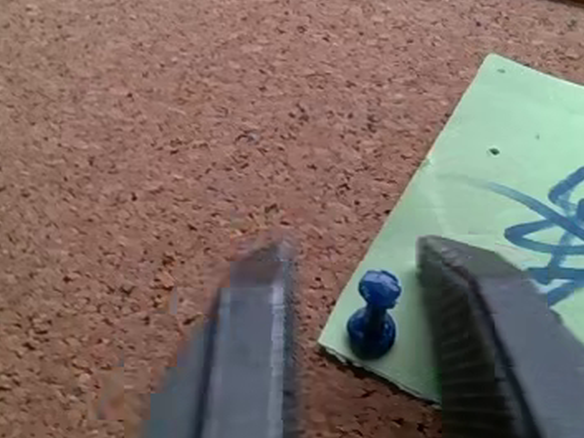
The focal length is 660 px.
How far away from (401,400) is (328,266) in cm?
2.6

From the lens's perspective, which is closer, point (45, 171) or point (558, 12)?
point (45, 171)

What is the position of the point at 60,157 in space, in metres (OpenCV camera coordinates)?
(-0.046, -0.012, 0.129)

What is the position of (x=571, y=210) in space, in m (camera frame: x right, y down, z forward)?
(0.049, -0.001, 0.114)

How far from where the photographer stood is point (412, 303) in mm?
104

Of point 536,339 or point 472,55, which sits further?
point 472,55

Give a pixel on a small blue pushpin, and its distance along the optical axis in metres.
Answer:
(374,314), 0.094 metres

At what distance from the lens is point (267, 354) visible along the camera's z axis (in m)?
0.070

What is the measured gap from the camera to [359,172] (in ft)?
0.406

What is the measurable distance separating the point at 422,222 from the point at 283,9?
0.073m

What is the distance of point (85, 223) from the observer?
0.117m

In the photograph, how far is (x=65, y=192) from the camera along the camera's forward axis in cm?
12.3

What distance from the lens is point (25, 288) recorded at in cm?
10.9

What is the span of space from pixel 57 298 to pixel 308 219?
0.045m

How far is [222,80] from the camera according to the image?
0.468 ft

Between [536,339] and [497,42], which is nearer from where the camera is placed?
[536,339]

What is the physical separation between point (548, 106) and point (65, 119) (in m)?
0.099

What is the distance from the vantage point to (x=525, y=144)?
12.5cm
